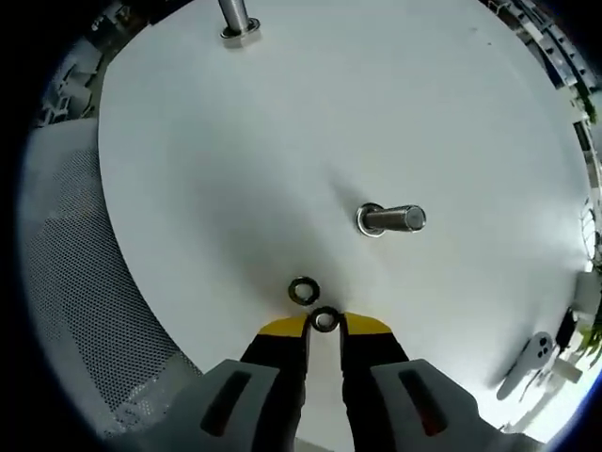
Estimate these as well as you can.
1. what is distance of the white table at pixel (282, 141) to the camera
approx. 11.7 cm
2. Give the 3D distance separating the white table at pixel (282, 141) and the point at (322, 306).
approx. 10.7 cm
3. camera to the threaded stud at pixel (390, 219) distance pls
approx. 7.6 cm
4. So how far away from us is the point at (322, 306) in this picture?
approx. 12.0 cm
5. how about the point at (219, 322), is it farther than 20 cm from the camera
no
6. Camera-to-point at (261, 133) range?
approx. 11.7 cm
